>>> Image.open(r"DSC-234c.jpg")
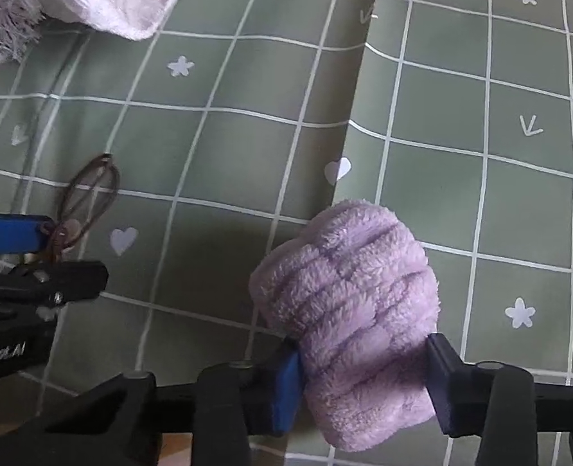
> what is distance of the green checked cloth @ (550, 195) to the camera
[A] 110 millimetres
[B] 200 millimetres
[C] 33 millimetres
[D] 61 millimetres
[B] 200 millimetres
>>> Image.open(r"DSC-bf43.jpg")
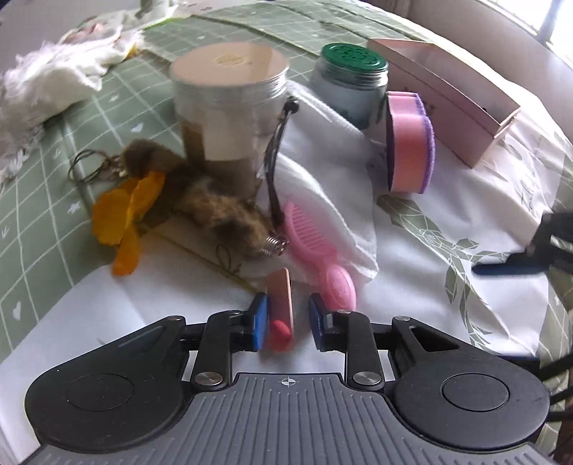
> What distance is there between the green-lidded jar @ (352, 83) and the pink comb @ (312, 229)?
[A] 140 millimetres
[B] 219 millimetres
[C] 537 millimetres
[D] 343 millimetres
[A] 140 millimetres
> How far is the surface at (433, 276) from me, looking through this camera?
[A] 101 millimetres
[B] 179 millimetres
[B] 179 millimetres
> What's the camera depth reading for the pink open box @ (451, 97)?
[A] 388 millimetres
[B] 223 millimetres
[B] 223 millimetres
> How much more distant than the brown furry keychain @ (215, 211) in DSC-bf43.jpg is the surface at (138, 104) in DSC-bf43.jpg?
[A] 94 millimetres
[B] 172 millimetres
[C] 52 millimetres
[A] 94 millimetres
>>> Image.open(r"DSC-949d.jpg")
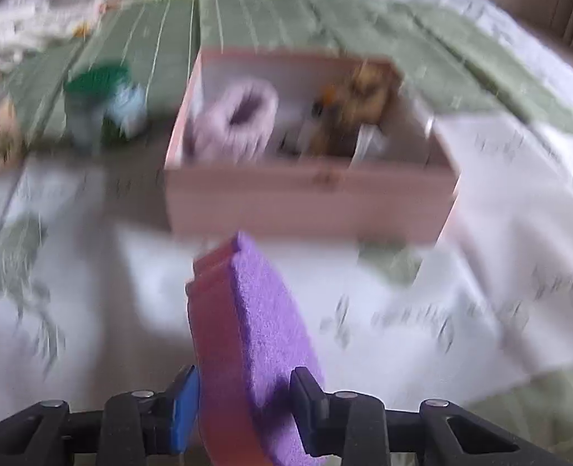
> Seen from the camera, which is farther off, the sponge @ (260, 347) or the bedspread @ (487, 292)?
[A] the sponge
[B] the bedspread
[B] the bedspread
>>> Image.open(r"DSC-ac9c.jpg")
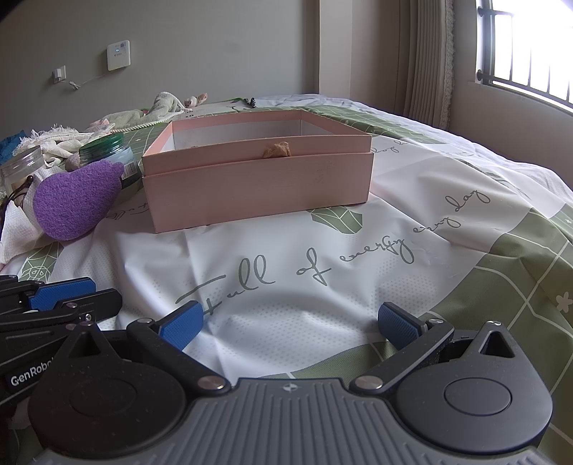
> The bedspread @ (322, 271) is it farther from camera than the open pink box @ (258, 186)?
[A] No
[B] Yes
[A] No
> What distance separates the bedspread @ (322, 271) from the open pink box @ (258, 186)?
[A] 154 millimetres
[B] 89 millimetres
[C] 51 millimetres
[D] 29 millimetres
[B] 89 millimetres
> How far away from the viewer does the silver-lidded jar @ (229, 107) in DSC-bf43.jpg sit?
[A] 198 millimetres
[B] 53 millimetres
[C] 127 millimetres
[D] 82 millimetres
[C] 127 millimetres
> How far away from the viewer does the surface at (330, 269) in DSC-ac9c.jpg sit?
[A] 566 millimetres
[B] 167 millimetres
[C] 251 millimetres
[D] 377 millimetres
[B] 167 millimetres
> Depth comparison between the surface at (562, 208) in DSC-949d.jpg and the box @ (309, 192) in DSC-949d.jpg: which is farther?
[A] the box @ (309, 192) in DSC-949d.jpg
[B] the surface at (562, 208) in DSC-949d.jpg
[B] the surface at (562, 208) in DSC-949d.jpg
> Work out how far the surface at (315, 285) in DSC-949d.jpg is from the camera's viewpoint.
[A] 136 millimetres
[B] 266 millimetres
[B] 266 millimetres
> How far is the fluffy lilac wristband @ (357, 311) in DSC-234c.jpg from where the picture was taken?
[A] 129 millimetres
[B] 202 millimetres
[A] 129 millimetres
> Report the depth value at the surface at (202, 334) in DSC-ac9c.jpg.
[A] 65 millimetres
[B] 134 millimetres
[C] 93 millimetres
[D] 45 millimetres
[B] 134 millimetres
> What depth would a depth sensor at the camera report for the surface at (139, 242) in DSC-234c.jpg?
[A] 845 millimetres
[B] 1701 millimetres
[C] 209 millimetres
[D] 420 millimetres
[C] 209 millimetres
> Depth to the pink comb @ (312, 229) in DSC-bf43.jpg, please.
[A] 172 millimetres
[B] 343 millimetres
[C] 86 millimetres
[A] 172 millimetres
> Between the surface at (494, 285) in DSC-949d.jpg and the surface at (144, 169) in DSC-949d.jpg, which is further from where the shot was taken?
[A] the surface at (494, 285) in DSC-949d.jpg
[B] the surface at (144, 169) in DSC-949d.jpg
[B] the surface at (144, 169) in DSC-949d.jpg
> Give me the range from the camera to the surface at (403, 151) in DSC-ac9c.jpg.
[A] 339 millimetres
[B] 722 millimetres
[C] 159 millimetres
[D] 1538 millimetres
[A] 339 millimetres
